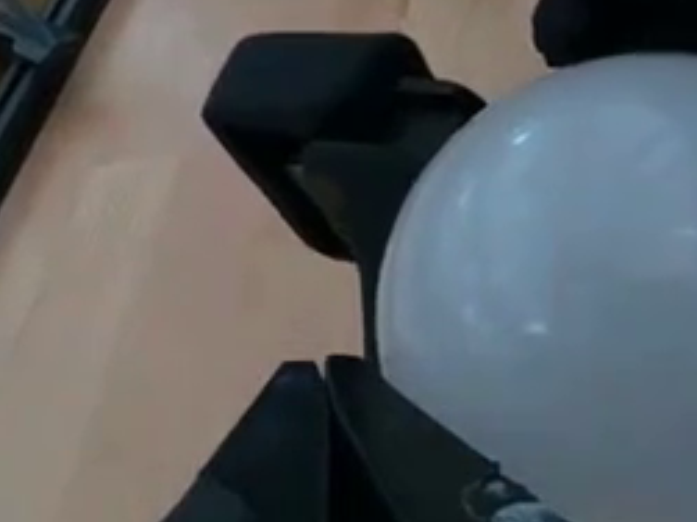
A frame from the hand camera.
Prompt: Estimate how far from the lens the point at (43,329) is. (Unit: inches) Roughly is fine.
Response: 12

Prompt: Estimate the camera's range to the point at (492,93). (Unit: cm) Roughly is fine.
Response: 34

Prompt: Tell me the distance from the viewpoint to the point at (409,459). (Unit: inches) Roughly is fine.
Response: 3

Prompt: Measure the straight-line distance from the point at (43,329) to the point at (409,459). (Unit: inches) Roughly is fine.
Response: 10

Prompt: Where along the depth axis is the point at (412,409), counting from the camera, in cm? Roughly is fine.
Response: 9

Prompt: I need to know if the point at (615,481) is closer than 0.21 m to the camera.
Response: yes

